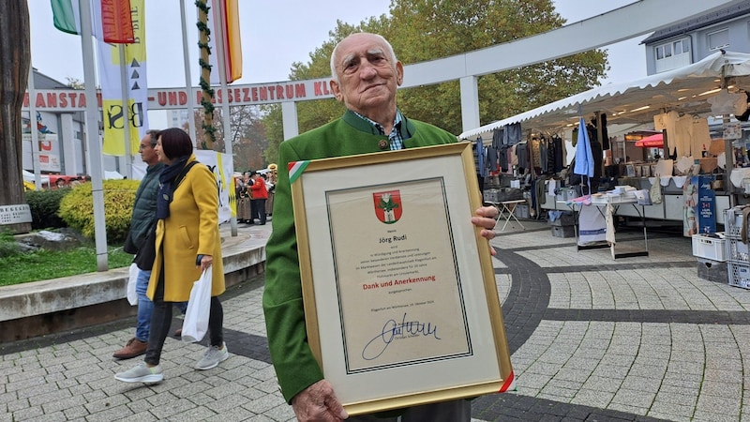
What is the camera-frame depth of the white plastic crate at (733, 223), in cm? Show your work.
Edge pixels: (735, 206), (735, 238)
Actual size across the view ≈ 37.1 cm
Size in pixels = 238 − 206 = 32 px
Focal length ≈ 480 px
Distance from the camera = focal length × actual size ÷ size in pixels = 480 × 37.1 ÷ 32 = 556.5 cm
